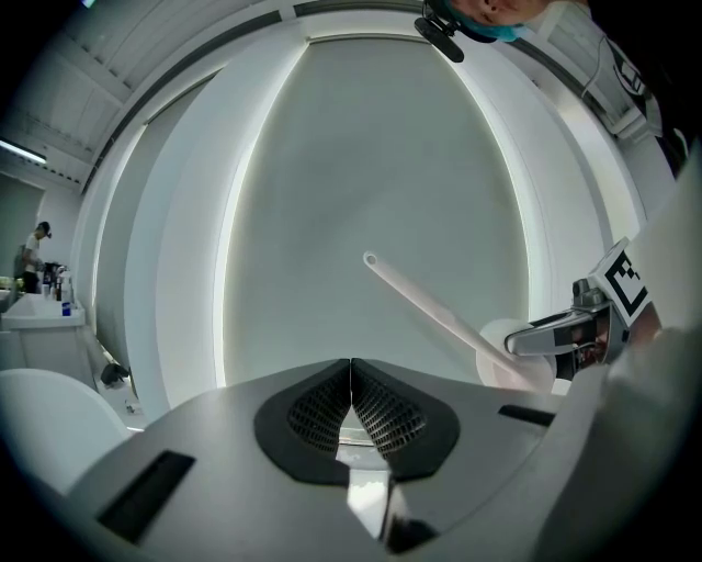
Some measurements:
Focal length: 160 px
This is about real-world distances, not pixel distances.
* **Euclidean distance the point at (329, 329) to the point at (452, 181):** 45.4 cm
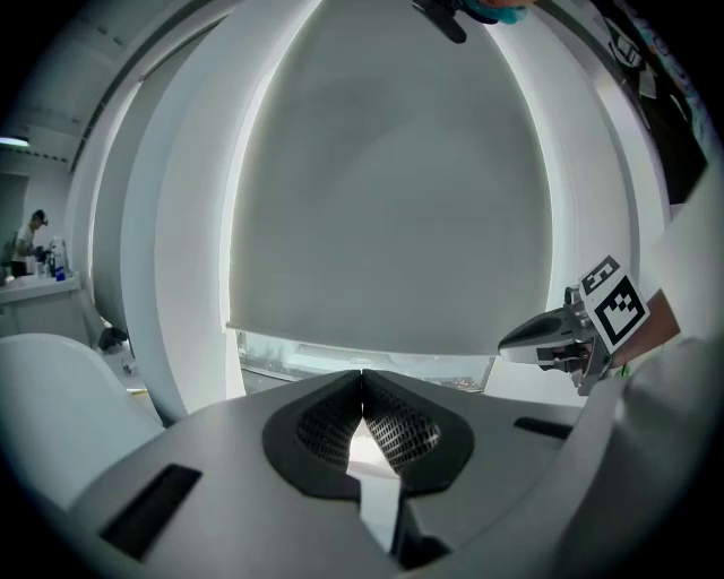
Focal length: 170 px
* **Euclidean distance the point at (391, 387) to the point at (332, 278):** 27.0 cm
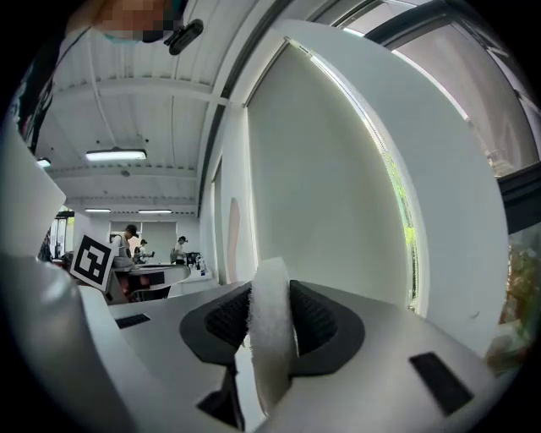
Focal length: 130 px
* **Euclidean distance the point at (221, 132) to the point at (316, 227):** 171.0 cm
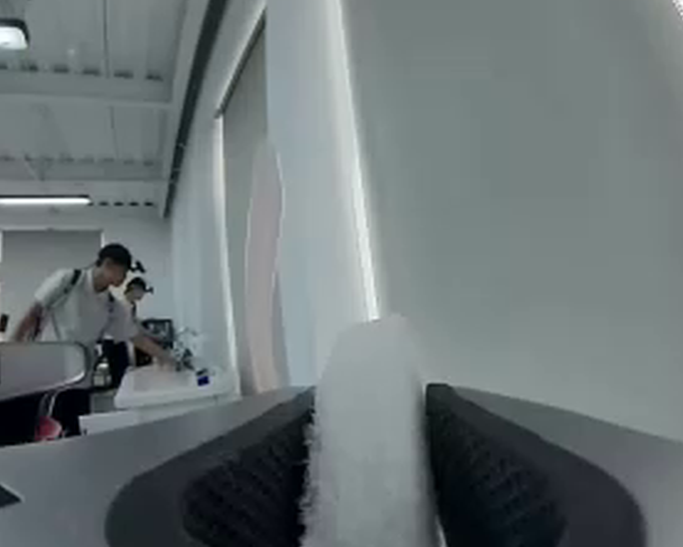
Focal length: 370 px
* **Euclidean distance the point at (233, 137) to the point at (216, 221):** 61.9 cm
